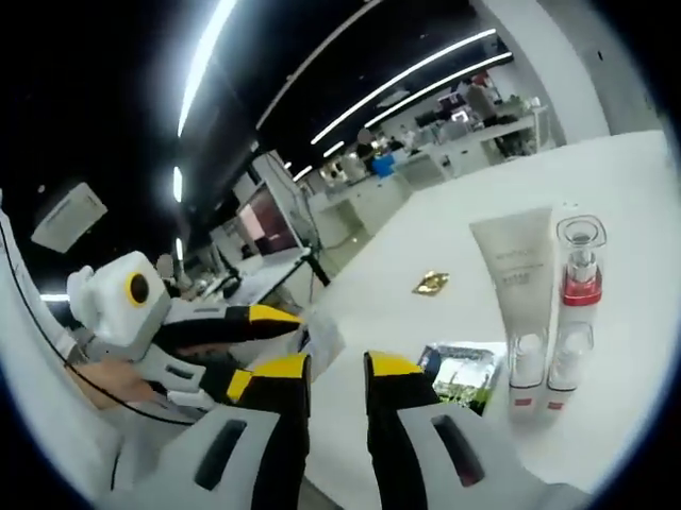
Query: From where this photo was taken, how far away is point 345,445?
Result: Point 345,445 is at a depth of 0.21 metres.
Query: Checking: how far is point 465,172 from my camera right now?
Result: Along the camera's viewing axis, point 465,172 is 1.94 metres out.
Query: Depth to point 455,381, please.
Result: In this image, the depth of point 455,381 is roughly 0.21 metres.
Query: Find the distance between point 345,445 and point 345,107.
Result: From point 345,445 to point 345,107 it is 5.23 metres.
Query: What's the z-distance of point 330,125 from the camera?
Result: Point 330,125 appears at a camera distance of 4.49 metres.
Query: is point 282,318 further away than 0.31 metres from cam
Result: no
Query: Let me know the depth of point 380,117.
Result: The depth at point 380,117 is 4.42 metres.
Query: Point 345,107: more than 3 metres from the lens or not?
Result: yes
